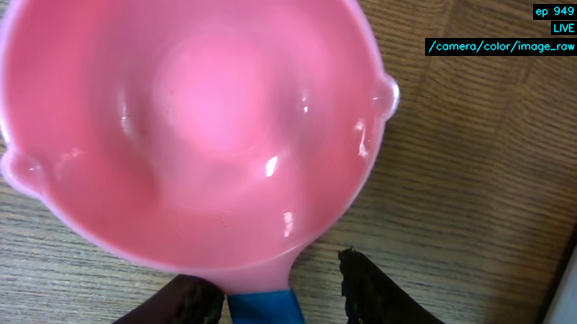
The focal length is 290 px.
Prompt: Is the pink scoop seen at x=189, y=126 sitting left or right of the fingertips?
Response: left

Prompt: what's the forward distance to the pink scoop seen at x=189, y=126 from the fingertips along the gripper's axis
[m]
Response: 0.01

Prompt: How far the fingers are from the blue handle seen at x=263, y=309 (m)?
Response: 0.02

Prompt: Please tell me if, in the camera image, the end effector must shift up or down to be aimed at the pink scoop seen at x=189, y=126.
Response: up

